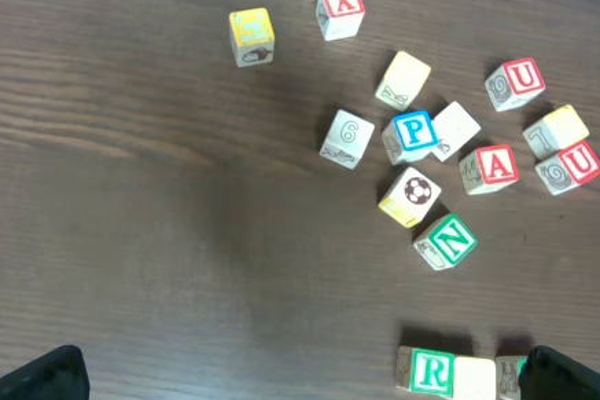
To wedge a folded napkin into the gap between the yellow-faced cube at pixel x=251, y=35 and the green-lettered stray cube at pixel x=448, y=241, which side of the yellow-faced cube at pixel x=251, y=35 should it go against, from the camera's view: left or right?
right
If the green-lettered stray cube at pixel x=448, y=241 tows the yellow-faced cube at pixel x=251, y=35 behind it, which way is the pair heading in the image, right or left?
right
